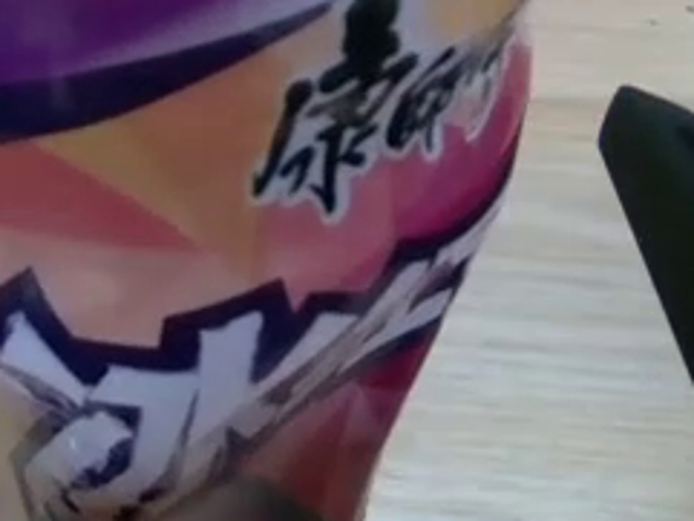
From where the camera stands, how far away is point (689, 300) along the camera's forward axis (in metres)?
0.11

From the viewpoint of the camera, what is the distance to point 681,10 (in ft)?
1.02

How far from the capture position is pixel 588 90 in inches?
10.97

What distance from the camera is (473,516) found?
191 millimetres

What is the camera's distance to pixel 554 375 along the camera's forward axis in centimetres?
21.4

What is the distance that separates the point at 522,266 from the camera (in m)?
0.23

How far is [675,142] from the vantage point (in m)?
0.12
